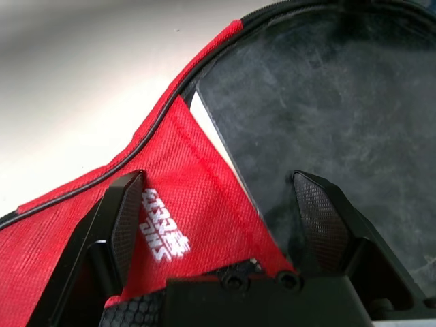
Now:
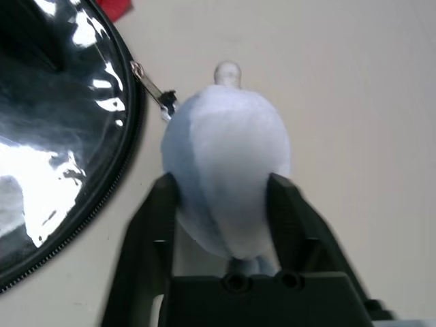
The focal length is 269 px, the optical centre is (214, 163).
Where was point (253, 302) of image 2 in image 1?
on the gripper
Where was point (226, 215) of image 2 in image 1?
out of view
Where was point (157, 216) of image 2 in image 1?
on the gripper
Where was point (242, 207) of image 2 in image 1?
out of view
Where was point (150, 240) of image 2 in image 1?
on the gripper
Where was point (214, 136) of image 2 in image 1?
out of view
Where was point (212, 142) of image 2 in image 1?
out of view
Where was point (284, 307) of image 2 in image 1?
on the gripper
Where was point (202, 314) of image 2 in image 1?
on the gripper
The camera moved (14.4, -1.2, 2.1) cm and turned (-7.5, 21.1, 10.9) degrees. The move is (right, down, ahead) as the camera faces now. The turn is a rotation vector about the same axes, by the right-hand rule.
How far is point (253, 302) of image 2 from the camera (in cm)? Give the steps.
Match in image 1: it moves with the camera, so can't triangulate
Depth by eye ≈ 5.9 cm
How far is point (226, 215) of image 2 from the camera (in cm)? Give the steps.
Match in image 1: out of view, so can't triangulate
Depth by eye ≈ 12.1 cm
